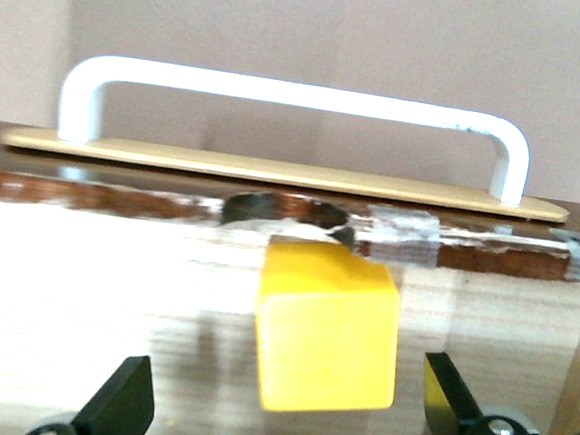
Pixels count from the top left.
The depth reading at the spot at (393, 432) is 9.2 inches.
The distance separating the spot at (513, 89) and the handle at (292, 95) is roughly 8.2 inches.
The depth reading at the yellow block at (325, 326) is 6.0 inches.
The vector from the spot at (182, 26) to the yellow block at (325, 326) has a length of 8.7 inches.
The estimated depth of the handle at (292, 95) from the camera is 6.1 inches.
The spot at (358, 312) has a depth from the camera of 6.0 inches.
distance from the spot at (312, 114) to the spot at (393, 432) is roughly 7.6 inches
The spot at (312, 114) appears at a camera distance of 12.0 inches.
